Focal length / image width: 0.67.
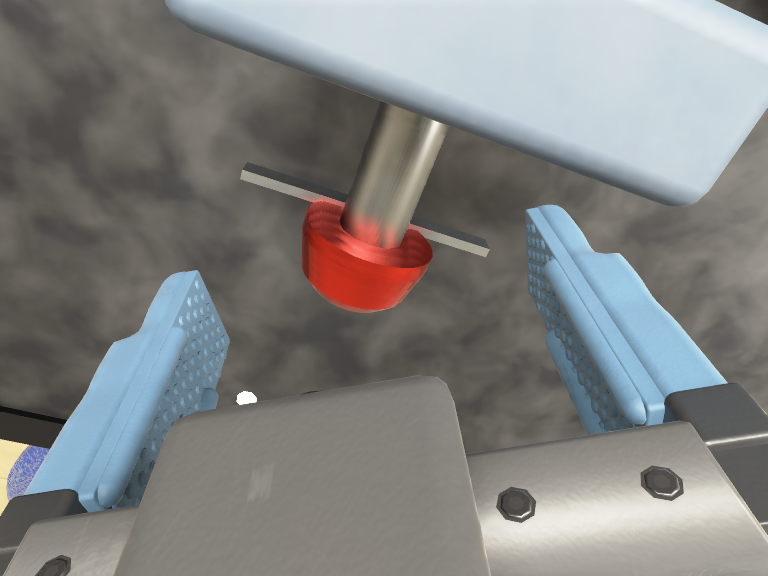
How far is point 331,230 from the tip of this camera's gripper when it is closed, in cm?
4.2

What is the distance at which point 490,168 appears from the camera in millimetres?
308

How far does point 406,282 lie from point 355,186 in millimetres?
40

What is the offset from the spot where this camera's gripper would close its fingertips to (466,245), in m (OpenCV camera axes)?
(0.041, -0.016, 0.069)

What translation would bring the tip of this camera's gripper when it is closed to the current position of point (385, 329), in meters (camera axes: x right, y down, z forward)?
(0.006, 0.032, 0.206)

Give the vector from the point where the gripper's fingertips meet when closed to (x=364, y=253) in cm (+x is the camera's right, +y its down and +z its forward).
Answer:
(-0.2, -1.0, 2.9)

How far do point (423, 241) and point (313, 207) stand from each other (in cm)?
4.6

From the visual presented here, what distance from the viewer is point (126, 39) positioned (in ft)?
0.874

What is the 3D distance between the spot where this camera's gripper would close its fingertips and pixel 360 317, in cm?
20.2

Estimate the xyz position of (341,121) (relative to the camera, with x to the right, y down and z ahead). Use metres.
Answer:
(-0.024, -0.092, 0.291)

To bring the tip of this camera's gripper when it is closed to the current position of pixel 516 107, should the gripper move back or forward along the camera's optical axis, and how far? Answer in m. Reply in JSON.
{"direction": "back", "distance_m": 0.039}

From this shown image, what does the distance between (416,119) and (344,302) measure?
0.070 metres

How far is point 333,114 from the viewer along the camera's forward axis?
0.289 m

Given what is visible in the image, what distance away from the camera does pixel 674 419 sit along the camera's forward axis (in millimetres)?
83

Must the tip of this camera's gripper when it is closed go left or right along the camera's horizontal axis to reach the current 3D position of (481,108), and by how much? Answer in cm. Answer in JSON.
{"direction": "right", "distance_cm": 2.7}

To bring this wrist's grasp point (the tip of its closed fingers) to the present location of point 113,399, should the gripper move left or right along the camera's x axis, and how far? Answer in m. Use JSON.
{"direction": "left", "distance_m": 0.052}

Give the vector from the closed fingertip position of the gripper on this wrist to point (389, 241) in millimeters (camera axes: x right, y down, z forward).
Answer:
(7, -15, 37)

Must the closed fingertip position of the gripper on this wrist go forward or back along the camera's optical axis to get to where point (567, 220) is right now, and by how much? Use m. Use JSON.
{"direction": "back", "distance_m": 0.021}

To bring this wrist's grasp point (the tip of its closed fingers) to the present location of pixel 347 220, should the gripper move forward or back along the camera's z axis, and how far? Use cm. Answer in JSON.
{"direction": "forward", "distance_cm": 3.7}

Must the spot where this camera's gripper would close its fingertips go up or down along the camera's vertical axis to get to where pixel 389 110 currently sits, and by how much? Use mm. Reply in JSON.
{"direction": "up", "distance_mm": 56}
